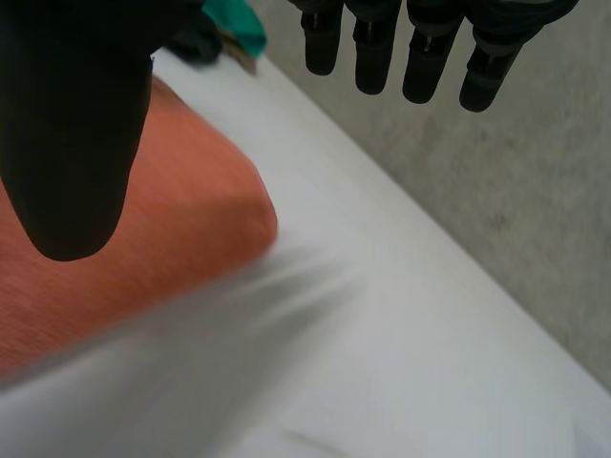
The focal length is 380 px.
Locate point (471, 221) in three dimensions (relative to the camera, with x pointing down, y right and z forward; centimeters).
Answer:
(-0.7, 27.8, 61.7)

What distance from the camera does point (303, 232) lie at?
34.5cm

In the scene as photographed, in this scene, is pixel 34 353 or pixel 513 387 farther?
pixel 513 387

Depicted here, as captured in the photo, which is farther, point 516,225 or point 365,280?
point 516,225

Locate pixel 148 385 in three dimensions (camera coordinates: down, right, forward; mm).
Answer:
(73, -70, 170)

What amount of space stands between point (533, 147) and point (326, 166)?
316 mm

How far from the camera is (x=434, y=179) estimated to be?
64.2cm

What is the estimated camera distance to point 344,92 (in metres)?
0.715

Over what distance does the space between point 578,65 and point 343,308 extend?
1.648 feet

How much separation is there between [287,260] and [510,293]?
460 millimetres

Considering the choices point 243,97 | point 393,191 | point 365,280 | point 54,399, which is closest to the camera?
point 54,399

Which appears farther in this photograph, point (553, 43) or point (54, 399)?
point (553, 43)

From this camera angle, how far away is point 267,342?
22.9 centimetres

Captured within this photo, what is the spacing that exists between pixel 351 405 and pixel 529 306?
0.481 metres

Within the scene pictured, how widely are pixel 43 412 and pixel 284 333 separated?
13.4 centimetres

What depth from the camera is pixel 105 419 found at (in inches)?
5.95

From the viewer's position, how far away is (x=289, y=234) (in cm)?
32.9

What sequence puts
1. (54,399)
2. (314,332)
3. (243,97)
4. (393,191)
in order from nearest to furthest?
1. (54,399)
2. (314,332)
3. (243,97)
4. (393,191)

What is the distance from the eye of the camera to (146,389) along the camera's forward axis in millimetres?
169

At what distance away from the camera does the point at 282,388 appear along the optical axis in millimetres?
211

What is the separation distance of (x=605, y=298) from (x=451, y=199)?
25.4 centimetres

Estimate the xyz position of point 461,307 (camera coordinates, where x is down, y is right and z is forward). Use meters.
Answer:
(0.095, 0.186, 0.437)

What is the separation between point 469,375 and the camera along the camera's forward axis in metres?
0.336
